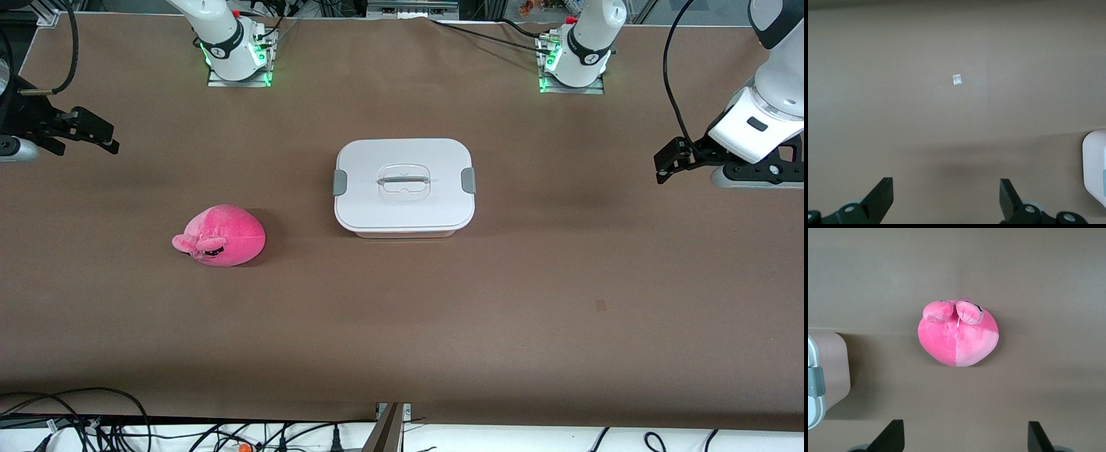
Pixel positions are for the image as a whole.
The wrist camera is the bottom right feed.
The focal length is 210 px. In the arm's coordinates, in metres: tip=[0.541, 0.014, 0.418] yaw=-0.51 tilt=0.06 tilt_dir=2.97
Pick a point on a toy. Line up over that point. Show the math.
Toy: pixel (958, 335)
Where the gripper would land: (984, 355)
Gap right in the picture ≈ -0.049 m
Gap up in the picture ≈ 0.052 m
Picture right, in the arm's axes = (cos(yaw), sin(yaw)) = (cos(-0.51), sin(-0.51)) = (0.873, -0.488)
Picture up, in the arm's axes = (-sin(yaw), cos(yaw)) = (0.488, 0.873)
Move = gap right × picture right + gap up × picture up = -0.049 × (0.873, -0.488) + 0.052 × (0.488, 0.873) = (-0.017, 0.069) m
Goal = tip + move = (0.541, 0.014) + (-0.017, 0.069) = (0.524, 0.083) m
Length of the move = √((-0.017)² + 0.069²) = 0.071 m
Lined up before moving (within 0.02 m)? 0.071 ≥ 0.02, so no
